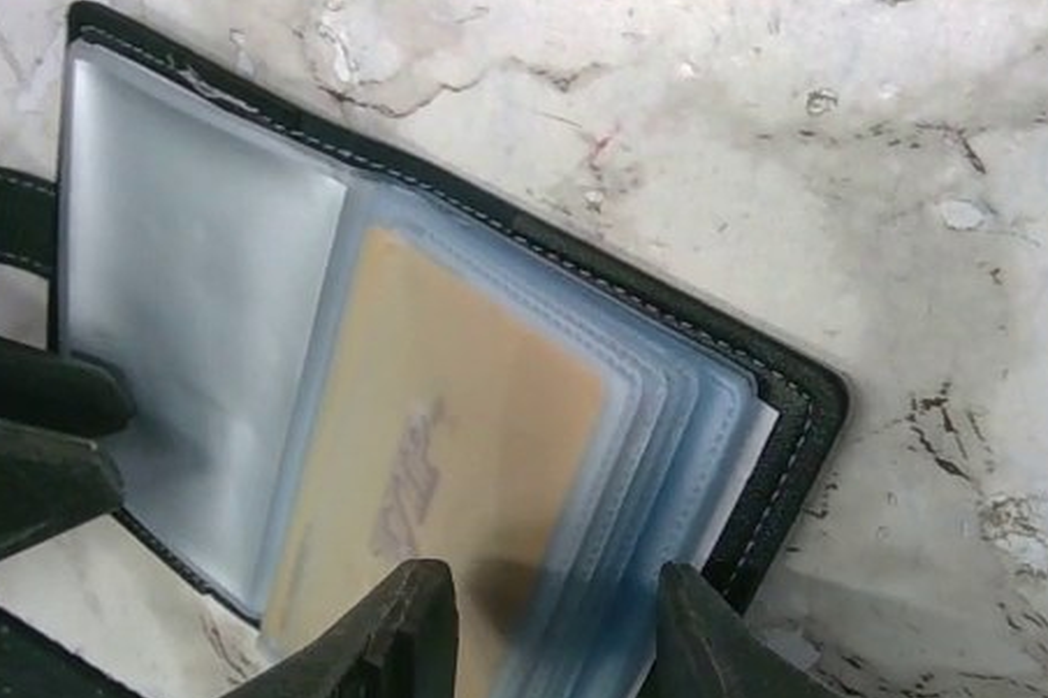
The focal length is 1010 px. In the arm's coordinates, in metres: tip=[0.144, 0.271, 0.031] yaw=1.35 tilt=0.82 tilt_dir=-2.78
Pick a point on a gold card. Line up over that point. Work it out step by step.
Gold card: pixel (462, 400)
Spot straight below the gripper: (558, 582)
Error right in the picture: about -0.017 m
Error up in the picture: about 0.027 m
Picture right, in the arm's axes = (cos(yaw), sin(yaw)) = (cos(1.35), sin(1.35)) = (0.219, 0.976)
Picture up, in the arm's axes = (-sin(yaw), cos(yaw)) = (-0.976, 0.219)
Move = error right * picture right + error up * picture up = -0.017 * (0.219, 0.976) + 0.027 * (-0.976, 0.219) = (-0.030, -0.011) m
Target = tip + move = (0.144, 0.271) + (-0.030, -0.011) = (0.114, 0.260) m
Length of the move = sqrt((-0.030)^2 + (-0.011)^2) = 0.032 m
Lined up before moving (within 0.02 m)? 0.032 >= 0.02, so no
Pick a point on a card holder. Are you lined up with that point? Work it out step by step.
Card holder: pixel (339, 168)
Spot straight below the gripper: (558, 582)
Error right in the picture: about -0.045 m
Error up in the picture: about 0.062 m
Picture right, in the arm's axes = (cos(yaw), sin(yaw)) = (cos(1.35), sin(1.35)) = (0.219, 0.976)
Picture up, in the arm's axes = (-sin(yaw), cos(yaw)) = (-0.976, 0.219)
Move = error right * picture right + error up * picture up = -0.045 * (0.219, 0.976) + 0.062 * (-0.976, 0.219) = (-0.070, -0.030) m
Target = tip + move = (0.144, 0.271) + (-0.070, -0.030) = (0.074, 0.241) m
Length of the move = sqrt((-0.070)^2 + (-0.030)^2) = 0.076 m
Lined up (within 0.02 m)? 0.076 >= 0.02, so no
